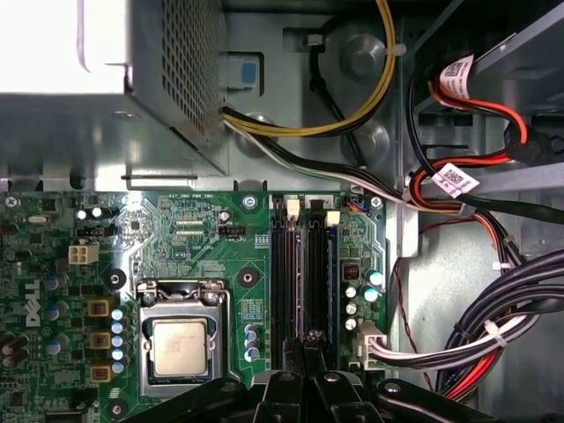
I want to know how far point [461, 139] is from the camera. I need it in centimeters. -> about 21.0 cm
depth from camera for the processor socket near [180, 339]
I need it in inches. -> about 7.6 in
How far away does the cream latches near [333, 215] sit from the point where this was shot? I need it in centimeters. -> about 18.2 cm
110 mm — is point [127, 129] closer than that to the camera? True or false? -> true
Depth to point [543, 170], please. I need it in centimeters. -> about 10.2 cm
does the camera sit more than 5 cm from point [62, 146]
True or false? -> true
